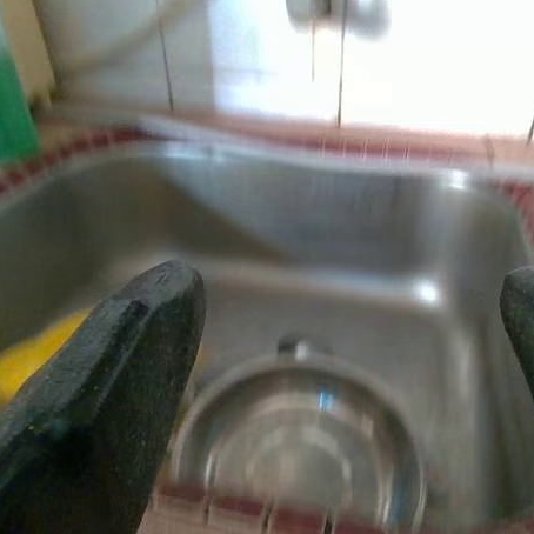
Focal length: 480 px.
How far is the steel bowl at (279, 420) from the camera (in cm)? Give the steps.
Real span ≈ 16.0 cm
Edge pixels: (193, 402), (418, 451)
Span in pixels = √((418 - 193)² + (451 - 402)²) = 230 px
Distance = focal length × real span / span in pixels = 480 × 16.0 / 230 = 33.4 cm
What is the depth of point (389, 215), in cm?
45.4
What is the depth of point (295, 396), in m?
0.367
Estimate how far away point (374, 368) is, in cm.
42.6
